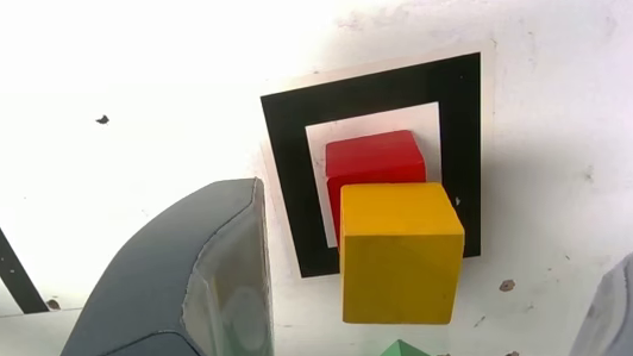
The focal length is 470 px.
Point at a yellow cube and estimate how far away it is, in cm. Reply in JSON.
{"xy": [401, 232], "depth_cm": 15.6}
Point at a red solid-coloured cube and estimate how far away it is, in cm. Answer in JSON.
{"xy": [386, 157], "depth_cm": 19.6}
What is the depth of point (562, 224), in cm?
23.4
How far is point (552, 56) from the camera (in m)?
0.195
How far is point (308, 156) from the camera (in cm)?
23.1
